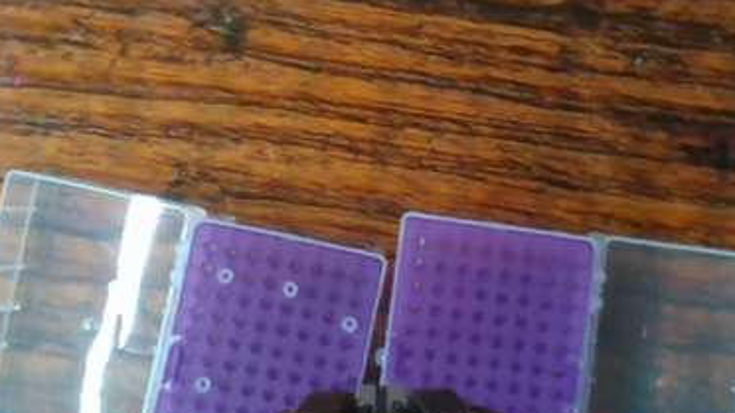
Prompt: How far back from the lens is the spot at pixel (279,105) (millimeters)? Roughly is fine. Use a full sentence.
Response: The spot at pixel (279,105) has a depth from the camera of 417 mm.

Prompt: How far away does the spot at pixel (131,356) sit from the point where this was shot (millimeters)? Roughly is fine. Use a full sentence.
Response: The z-distance from the camera to the spot at pixel (131,356) is 421 mm.

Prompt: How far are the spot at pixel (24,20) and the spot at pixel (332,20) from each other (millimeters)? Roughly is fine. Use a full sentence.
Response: The distance from the spot at pixel (24,20) to the spot at pixel (332,20) is 143 mm.

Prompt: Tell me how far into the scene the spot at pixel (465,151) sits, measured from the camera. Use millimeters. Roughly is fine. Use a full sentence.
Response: The estimated depth of the spot at pixel (465,151) from the camera is 415 mm.

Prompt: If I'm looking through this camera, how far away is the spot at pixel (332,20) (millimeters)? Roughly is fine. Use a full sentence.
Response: The spot at pixel (332,20) is at a depth of 415 mm.

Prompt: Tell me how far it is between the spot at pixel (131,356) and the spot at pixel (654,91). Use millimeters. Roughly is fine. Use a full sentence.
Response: The spot at pixel (131,356) and the spot at pixel (654,91) sit about 272 mm from each other.

